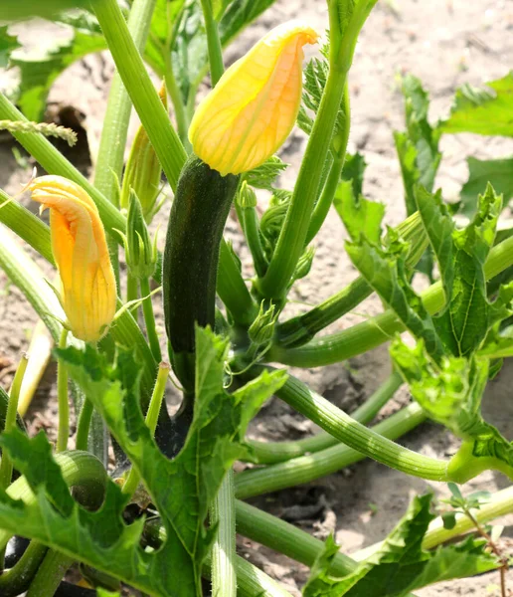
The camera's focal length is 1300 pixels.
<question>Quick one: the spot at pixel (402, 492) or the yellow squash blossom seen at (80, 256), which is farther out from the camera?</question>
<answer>The spot at pixel (402, 492).</answer>
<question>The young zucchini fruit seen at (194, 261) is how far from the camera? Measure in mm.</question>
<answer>844 mm.</answer>
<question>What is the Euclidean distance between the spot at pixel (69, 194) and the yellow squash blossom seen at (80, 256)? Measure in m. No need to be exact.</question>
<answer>0.04 m.</answer>
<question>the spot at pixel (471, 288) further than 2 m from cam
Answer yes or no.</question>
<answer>No.</answer>
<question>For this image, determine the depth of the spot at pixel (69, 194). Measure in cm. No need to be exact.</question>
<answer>74 cm.</answer>
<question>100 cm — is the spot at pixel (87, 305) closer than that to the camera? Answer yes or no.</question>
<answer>Yes.</answer>
